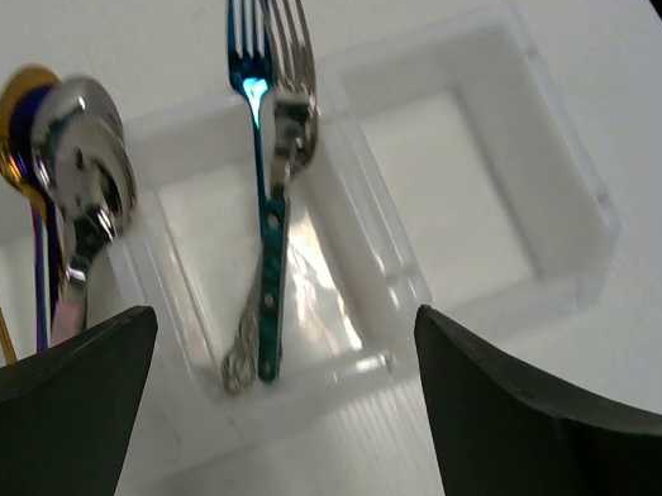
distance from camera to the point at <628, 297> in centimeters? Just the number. 34.1
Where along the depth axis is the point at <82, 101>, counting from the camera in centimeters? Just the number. 23.3
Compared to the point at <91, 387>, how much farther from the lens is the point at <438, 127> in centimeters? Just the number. 24.7
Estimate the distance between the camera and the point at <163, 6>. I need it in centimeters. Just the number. 35.2
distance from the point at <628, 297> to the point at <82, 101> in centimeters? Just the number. 35.3
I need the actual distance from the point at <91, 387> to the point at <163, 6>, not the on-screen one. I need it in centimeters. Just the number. 32.8
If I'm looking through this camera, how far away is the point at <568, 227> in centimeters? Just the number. 29.0
